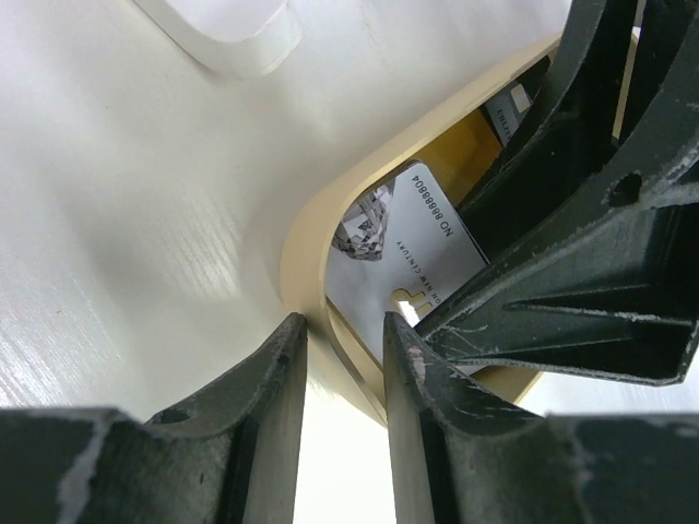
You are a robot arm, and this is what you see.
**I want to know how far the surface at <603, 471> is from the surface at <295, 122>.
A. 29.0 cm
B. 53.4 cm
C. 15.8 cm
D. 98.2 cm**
C

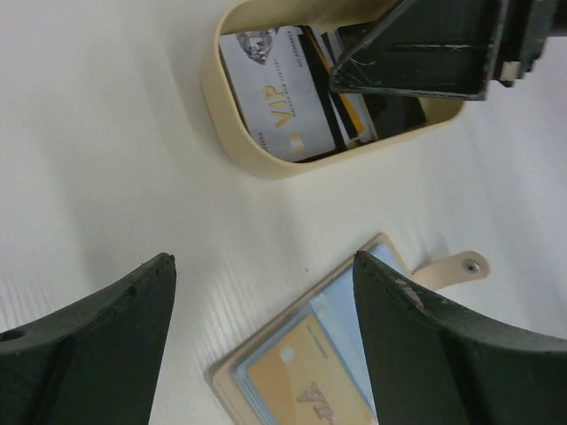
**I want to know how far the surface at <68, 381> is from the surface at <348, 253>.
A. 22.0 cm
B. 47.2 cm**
A

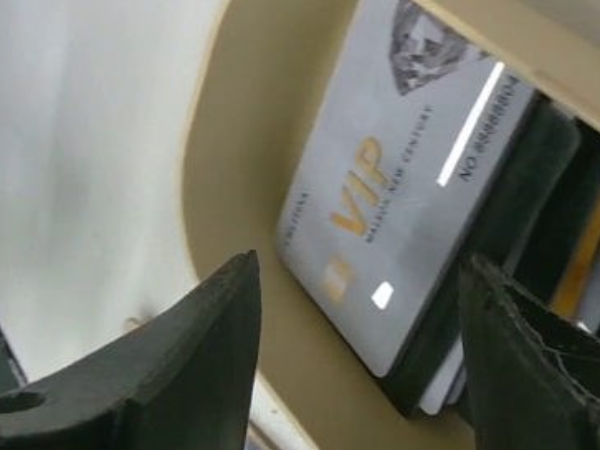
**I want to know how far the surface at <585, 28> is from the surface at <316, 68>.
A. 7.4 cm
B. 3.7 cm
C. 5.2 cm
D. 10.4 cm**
A

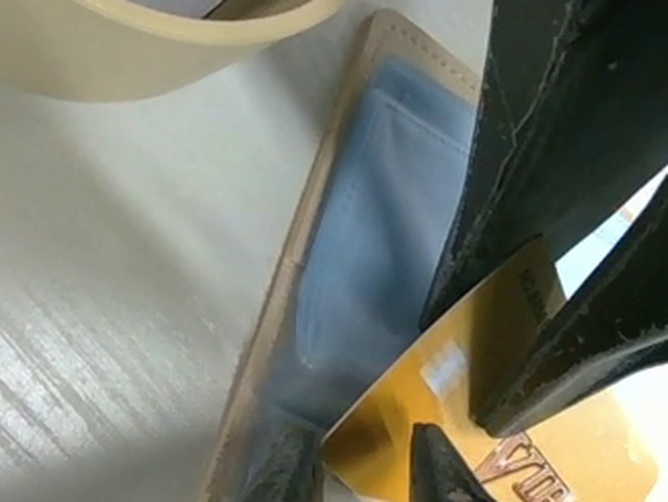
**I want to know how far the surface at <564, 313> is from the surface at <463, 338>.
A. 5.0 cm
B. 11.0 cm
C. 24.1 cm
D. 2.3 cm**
D

